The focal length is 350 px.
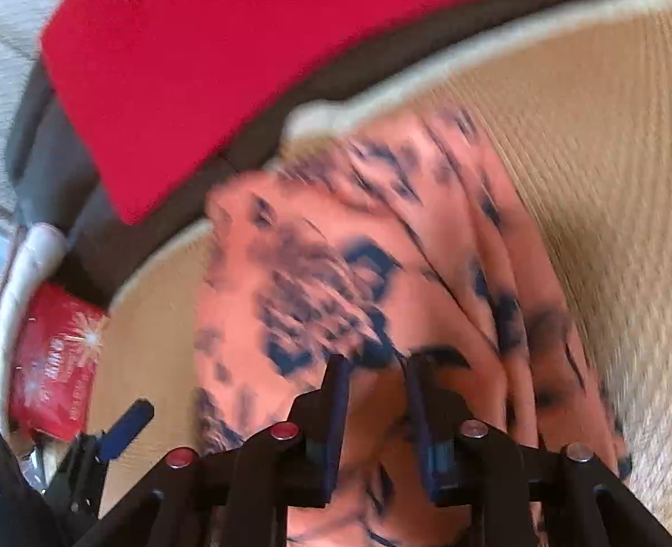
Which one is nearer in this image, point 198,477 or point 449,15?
point 198,477

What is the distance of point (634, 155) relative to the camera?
0.502 ft

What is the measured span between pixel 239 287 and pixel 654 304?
25.3 cm

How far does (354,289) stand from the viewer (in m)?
0.183

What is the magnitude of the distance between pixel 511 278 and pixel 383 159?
0.341 feet

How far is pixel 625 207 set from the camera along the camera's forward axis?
0.149 metres

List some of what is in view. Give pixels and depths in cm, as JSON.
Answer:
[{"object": "orange cloth", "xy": [366, 269], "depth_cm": 18.3}]

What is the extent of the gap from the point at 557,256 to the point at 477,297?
65 millimetres

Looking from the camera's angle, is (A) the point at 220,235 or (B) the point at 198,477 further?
(A) the point at 220,235

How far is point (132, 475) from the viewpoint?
0.343 metres

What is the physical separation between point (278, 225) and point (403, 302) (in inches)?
4.20

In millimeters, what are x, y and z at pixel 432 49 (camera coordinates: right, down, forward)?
(107, -263, 335)

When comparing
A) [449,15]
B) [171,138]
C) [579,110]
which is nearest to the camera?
[579,110]

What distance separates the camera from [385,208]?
191 millimetres

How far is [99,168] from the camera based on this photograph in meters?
0.504

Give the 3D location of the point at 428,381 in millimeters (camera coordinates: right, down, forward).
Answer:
(28, 33, 100)

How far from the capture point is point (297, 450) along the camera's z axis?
78mm

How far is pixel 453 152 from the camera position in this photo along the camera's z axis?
0.187m
